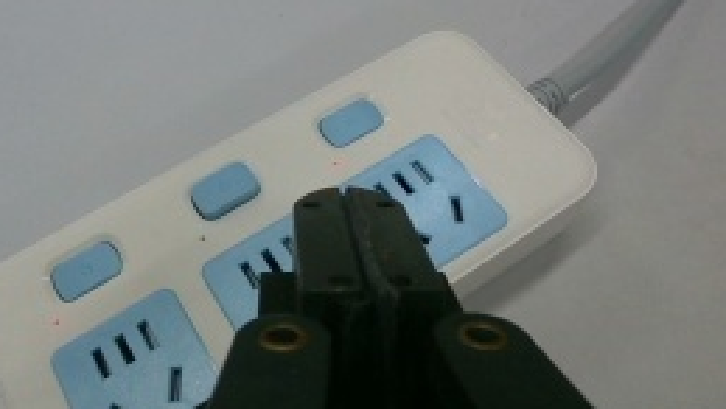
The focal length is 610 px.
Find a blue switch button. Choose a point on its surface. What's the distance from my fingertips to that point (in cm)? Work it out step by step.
Where the fingertips would meet: at (346, 236), depth ~ 11.4 cm
Blue switch button: at (93, 264), depth ~ 16.1 cm
Forward = object depth - fingertip depth = 16.1 - 11.4 = 4.7 cm
Right of the fingertips ~ -6.3 cm
Down from the fingertips ~ 1.1 cm
Total distance = sqrt(forward**2 + right**2 + down**2) = sqrt(4.7**2 + (-6.3)**2 + 1.1**2) = 7.9 cm
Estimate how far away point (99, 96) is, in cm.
22.5
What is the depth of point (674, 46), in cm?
22.6
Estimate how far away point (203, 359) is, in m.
0.146
